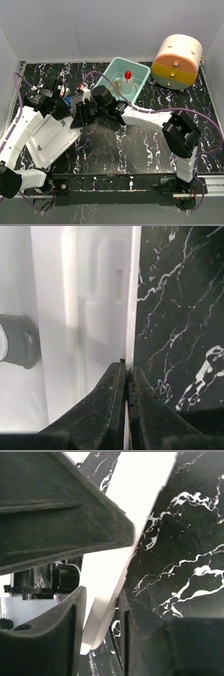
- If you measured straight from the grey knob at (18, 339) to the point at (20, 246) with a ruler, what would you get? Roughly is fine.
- 5 centimeters
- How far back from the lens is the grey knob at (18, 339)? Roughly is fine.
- 18 centimeters
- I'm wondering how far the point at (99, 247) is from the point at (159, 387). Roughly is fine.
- 27 centimeters
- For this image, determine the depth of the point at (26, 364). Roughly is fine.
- 18 centimeters
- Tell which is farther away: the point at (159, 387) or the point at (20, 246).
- the point at (159, 387)
